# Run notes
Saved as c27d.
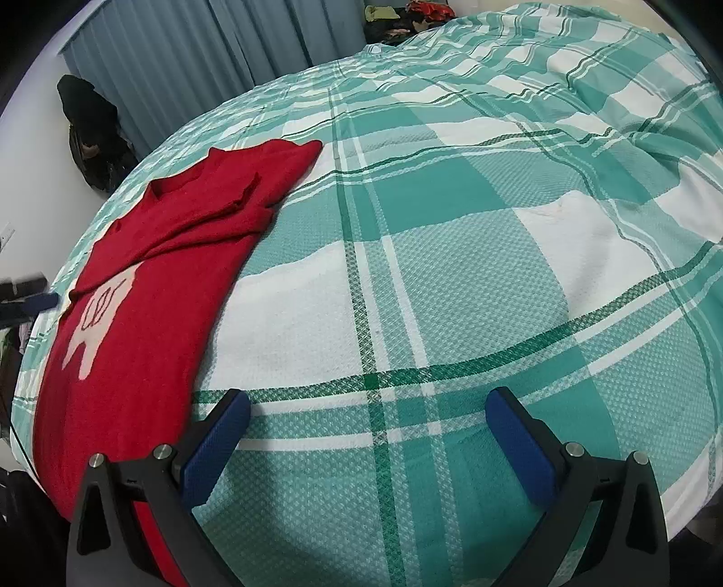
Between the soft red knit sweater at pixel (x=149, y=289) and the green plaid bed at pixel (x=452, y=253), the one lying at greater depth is the soft red knit sweater.
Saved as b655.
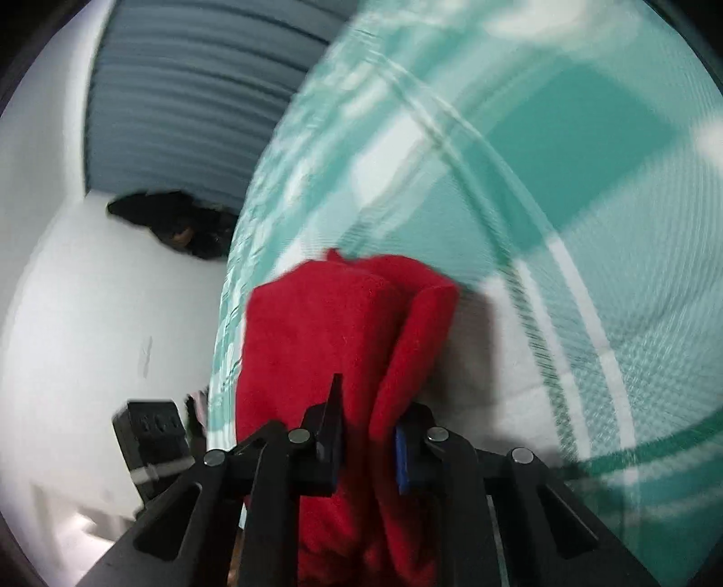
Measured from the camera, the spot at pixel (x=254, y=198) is 82.1 centimetres away.
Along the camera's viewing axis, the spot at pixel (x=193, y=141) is 167.0 centimetres out.
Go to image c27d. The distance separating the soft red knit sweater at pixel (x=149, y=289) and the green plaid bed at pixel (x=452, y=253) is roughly 21.5 centimetres.
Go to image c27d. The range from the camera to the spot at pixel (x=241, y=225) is 17.9 centimetres.
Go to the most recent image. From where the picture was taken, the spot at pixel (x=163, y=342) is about 175.0 centimetres away.
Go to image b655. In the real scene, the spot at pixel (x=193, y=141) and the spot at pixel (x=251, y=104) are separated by 59.7 centimetres, point to point.
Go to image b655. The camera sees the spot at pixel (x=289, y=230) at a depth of 31.4 centimetres.
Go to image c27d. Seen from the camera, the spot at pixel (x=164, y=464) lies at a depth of 5.4 centimetres.
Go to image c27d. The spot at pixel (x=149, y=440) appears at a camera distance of 9.5 centimetres.
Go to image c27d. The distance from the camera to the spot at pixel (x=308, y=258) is 14.9 centimetres.
